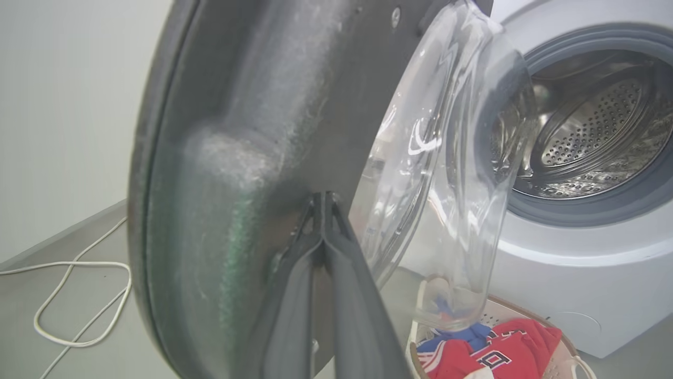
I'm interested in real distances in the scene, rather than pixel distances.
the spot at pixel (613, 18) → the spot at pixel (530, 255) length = 424mm.
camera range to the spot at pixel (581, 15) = 340mm.
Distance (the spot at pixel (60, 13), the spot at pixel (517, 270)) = 1102mm.
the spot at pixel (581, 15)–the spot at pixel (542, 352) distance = 568mm.
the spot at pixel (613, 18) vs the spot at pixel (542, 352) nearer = The spot at pixel (613, 18).
